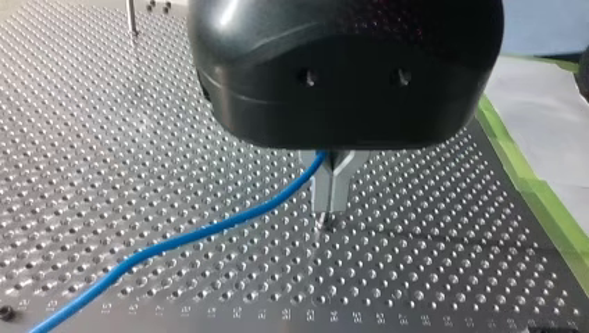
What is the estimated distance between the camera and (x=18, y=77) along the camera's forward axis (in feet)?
1.809

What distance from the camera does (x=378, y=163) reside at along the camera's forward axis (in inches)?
20.67

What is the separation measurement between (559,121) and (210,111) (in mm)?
560

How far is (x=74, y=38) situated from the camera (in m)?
0.655

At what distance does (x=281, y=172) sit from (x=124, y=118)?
0.681 feet

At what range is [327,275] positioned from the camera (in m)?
0.382

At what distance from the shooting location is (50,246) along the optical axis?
0.362 metres

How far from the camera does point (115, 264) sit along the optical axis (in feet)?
1.174

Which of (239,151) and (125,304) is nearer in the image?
(125,304)

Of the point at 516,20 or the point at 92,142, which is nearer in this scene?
the point at 92,142

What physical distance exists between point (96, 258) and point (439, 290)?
30.5cm

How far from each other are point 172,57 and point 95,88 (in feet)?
0.461

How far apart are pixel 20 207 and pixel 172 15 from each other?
0.511m

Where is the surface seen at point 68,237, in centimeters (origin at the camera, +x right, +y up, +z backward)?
(-20.2, -5.1, -37.2)

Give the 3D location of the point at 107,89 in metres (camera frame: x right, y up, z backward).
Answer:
(-0.253, 0.119, -0.561)

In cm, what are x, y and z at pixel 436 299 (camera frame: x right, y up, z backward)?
(12.4, -10.8, -38.2)

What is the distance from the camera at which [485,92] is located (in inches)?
28.99

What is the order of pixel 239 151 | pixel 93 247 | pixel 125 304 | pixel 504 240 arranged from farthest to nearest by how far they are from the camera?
pixel 239 151
pixel 504 240
pixel 93 247
pixel 125 304

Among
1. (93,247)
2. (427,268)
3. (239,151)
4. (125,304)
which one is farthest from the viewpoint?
(239,151)

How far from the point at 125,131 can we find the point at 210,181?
0.432ft

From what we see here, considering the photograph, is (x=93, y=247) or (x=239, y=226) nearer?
(x=93, y=247)

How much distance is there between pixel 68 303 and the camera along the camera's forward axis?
32.5 centimetres

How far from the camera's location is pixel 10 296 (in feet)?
1.059
